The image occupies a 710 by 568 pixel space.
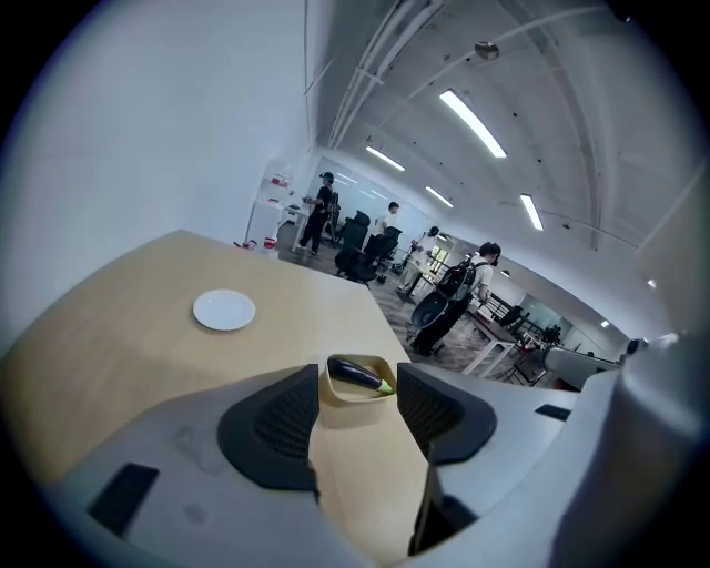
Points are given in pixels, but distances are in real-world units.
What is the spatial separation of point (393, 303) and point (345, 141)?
4363 mm

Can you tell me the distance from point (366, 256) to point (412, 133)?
340.5 cm

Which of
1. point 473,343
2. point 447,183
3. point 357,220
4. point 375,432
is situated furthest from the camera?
point 447,183

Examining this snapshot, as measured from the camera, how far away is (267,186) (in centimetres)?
140.8

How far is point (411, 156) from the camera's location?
3923mm

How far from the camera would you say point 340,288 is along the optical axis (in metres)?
0.755

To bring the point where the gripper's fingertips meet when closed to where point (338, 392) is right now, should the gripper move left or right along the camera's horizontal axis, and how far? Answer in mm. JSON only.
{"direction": "left", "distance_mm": 43}

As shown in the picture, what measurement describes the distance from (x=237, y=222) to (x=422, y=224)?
5.550 metres

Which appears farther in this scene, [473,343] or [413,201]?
[413,201]

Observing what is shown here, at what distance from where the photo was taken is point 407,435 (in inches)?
10.81

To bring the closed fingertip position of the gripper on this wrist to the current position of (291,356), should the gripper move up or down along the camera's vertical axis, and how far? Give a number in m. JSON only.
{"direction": "down", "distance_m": 0.110}

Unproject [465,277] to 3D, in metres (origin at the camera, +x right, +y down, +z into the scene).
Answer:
(1.000, -0.045, 1.367)

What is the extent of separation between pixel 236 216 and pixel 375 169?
4452 mm

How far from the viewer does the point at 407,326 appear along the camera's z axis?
2.264 metres

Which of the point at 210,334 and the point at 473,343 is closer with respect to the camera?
the point at 210,334

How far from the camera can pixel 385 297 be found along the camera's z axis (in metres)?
2.860

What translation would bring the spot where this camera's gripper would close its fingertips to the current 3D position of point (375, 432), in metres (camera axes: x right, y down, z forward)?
(0.031, 0.239, 0.153)

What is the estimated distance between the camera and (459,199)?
4561 mm

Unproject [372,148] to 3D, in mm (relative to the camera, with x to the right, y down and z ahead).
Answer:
(401, -3253, 3387)

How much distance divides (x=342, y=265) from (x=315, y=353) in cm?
169.4

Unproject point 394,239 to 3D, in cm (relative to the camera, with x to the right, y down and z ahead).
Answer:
(57.1, -64.6, 238.6)

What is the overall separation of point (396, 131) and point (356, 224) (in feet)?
11.113

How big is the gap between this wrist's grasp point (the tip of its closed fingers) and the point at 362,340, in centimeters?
41.5

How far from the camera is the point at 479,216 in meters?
4.069

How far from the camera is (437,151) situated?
125.95 inches

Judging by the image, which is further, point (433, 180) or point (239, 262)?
point (433, 180)

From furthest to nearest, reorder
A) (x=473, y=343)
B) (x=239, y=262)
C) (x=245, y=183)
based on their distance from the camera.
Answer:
(x=473, y=343) → (x=245, y=183) → (x=239, y=262)
